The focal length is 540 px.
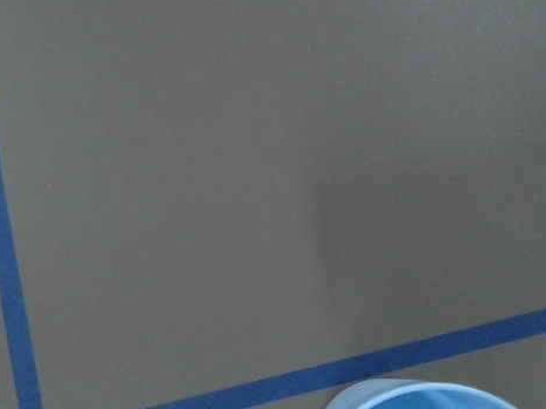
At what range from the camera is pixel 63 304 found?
0.784ft

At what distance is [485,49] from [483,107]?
0.028 metres

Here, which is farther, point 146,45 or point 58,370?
point 146,45

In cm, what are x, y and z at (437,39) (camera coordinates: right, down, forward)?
(7.7, -7.7, 25.8)

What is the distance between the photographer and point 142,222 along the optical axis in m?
0.245

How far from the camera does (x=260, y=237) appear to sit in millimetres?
244

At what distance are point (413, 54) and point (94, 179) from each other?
0.520 feet

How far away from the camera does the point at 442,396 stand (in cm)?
22.0

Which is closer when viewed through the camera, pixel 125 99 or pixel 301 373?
pixel 301 373

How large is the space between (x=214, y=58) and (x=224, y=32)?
0.045 ft

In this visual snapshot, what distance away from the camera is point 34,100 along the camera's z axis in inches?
10.03

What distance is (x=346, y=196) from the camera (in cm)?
24.7

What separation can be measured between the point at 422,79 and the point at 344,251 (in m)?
0.088

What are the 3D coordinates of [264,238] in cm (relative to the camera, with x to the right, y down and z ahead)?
(-0.4, 1.5, 24.4)

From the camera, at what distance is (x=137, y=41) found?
25.9 centimetres

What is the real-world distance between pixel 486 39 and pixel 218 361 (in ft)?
0.632

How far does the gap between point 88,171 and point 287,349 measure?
120 mm

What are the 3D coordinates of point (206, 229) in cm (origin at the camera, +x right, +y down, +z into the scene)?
(-3.0, 1.1, 24.4)

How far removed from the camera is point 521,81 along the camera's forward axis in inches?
10.03

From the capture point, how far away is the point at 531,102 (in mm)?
253

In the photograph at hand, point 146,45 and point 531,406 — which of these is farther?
point 146,45
